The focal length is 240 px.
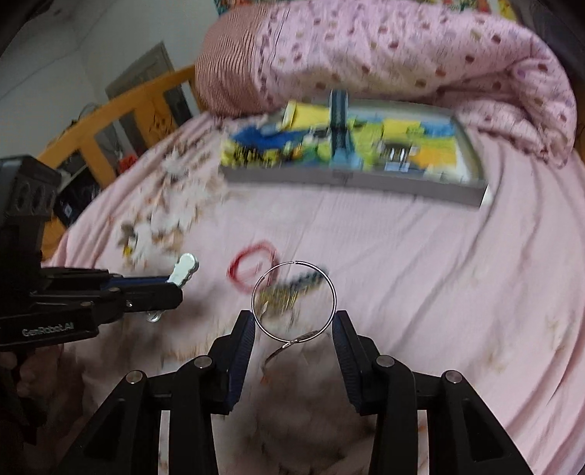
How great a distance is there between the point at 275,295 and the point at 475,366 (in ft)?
0.536

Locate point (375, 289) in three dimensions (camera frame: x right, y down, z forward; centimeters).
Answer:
(6.3, 3.9, 17.0)

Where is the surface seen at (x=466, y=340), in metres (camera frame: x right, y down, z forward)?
(0.120, 0.068, 0.118)

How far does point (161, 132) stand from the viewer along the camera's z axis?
1.851 feet

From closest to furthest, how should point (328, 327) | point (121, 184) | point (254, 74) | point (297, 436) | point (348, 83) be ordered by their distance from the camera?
point (297, 436)
point (328, 327)
point (348, 83)
point (121, 184)
point (254, 74)

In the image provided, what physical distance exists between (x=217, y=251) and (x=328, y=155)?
0.206 meters

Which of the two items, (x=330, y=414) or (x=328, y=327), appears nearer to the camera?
(x=330, y=414)

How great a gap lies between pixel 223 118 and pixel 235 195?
0.411 meters

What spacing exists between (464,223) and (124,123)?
77.3 centimetres

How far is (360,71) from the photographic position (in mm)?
341

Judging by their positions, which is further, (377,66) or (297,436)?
(377,66)

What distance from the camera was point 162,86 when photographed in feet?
1.697

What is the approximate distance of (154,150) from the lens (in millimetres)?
473

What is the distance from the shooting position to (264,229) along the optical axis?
24.5 cm

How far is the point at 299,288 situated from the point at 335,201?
11.1 cm

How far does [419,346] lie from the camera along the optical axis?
12.9 centimetres

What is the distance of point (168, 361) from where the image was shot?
0.158m

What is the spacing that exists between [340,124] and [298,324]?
20.6cm

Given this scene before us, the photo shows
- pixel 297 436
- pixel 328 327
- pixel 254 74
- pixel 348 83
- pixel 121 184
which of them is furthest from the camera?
pixel 254 74

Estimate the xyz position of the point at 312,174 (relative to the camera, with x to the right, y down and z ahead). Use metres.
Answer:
(0.023, -0.073, 0.267)

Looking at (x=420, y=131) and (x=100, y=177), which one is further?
(x=100, y=177)

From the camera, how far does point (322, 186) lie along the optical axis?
0.277 metres

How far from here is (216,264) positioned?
225mm
